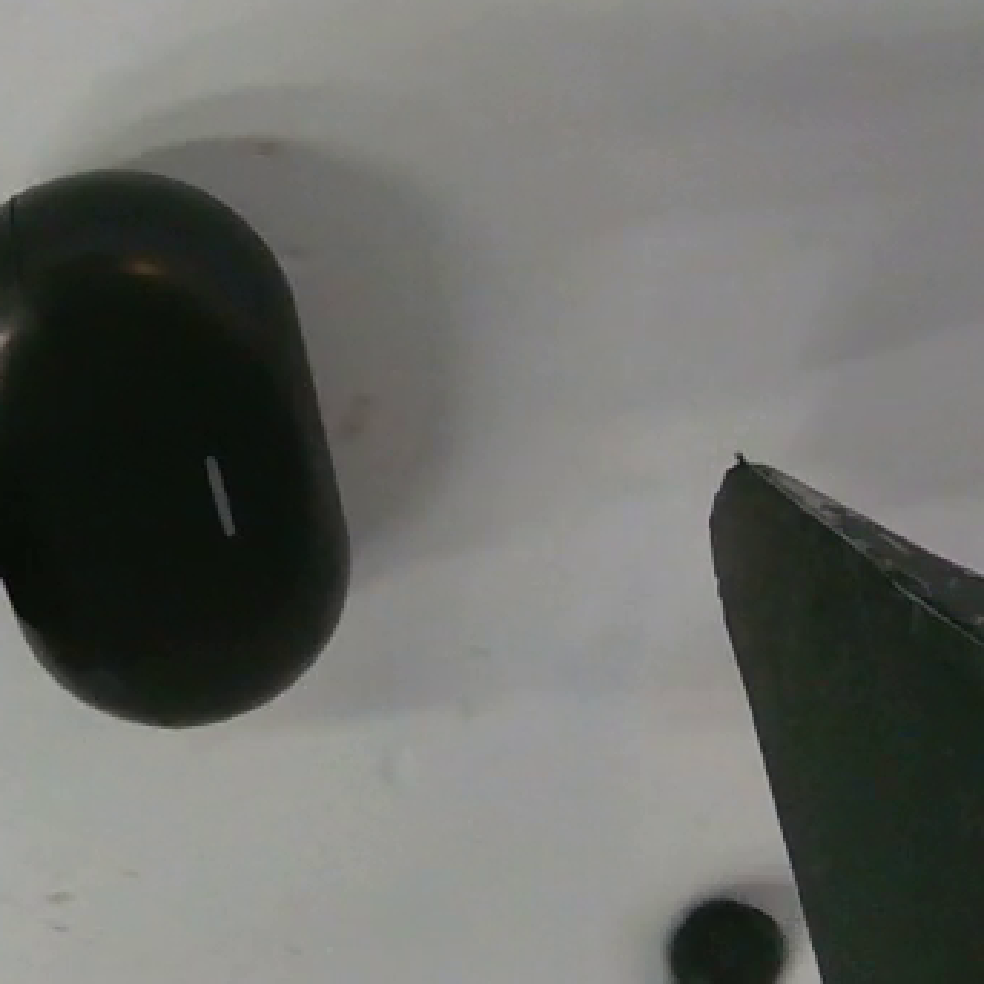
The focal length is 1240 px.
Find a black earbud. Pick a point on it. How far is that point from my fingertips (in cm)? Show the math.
Where the fingertips would meet: pixel (353, 488), depth ≈ 14.9 cm
Black earbud: pixel (121, 377), depth ≈ 12.5 cm
Ahead = object depth − fingertip depth = 12.5 − 14.9 = -2.4 cm
Right of the fingertips ≈ -2.3 cm
Down from the fingertips ≈ -1.4 cm
Total distance = √(ahead² + right² + down²) = √((-2.4)² + (-2.3)² + (-1.4)²) = 3.6 cm
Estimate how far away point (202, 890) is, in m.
0.18
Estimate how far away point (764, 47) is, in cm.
14.7
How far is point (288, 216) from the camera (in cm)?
14.5
